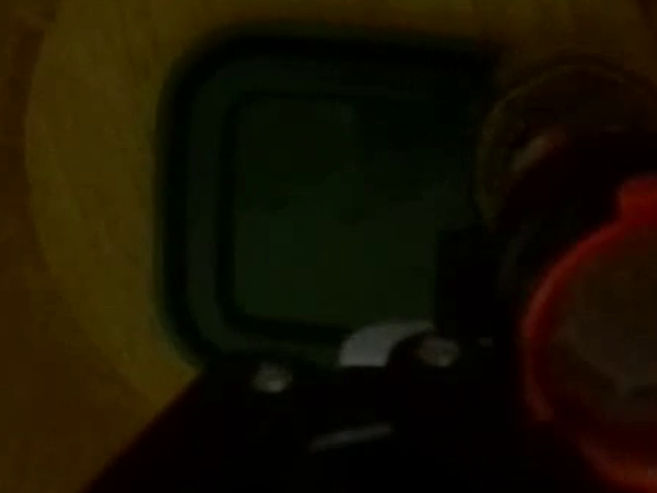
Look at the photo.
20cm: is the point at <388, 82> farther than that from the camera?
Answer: yes
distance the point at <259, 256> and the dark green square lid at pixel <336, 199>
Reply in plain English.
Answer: It comes to 2.4cm.
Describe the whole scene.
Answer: The photo is very dark and blurry. A dark green, rounded-square object, like a lid or container, sits on a yellowish-brown round surface. Dark gripper parts with shiny metal spots cover the bottom, and a round object with a red rim is at the right.
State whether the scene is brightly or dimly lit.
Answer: dimly lit
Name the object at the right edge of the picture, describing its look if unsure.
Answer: a round object with a red rim
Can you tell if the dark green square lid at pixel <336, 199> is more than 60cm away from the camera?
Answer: no
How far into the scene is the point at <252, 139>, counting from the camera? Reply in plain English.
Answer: 25.3cm, roughly.
